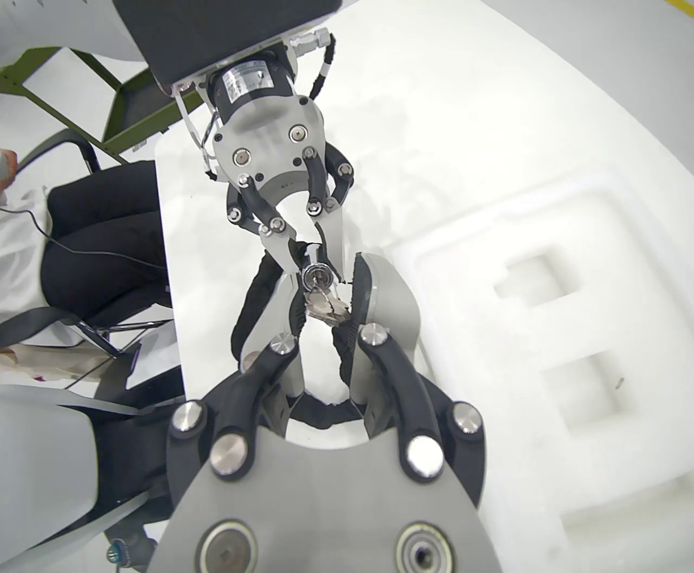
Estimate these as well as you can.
> how far apart point x=451, y=348 and point x=487, y=185
Give it in inches. Format: JSON
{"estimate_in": 7.1}
> camera to point x=290, y=349 distance pls
Give it in inches. Format: JSON
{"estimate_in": 3.4}
> I'd like to know the distance between point x=139, y=247 and point x=535, y=50. Give it in inches. Format: JSON
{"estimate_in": 29.2}
